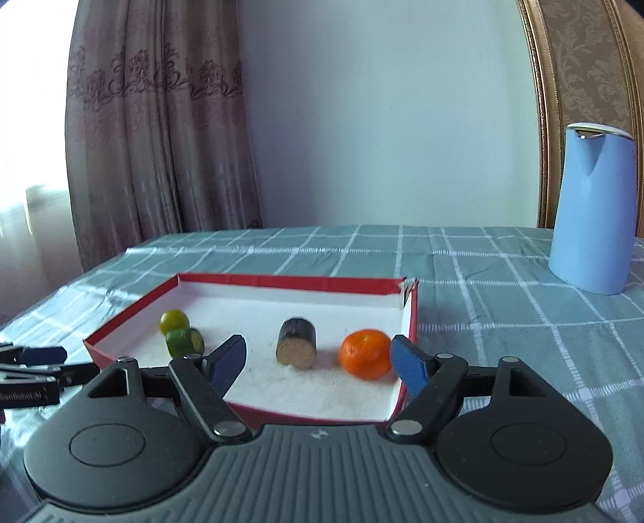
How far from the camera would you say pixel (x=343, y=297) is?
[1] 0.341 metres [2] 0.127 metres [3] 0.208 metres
[1] 0.341 metres

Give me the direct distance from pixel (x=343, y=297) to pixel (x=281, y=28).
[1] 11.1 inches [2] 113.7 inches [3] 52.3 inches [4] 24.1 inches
[3] 52.3 inches

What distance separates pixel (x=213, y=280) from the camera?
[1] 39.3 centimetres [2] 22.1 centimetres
[1] 39.3 centimetres

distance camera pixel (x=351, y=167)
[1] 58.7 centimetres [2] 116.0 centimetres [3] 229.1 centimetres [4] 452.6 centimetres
[2] 116.0 centimetres

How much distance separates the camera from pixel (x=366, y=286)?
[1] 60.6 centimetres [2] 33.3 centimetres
[2] 33.3 centimetres

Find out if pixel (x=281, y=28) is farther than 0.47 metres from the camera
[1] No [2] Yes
[2] Yes

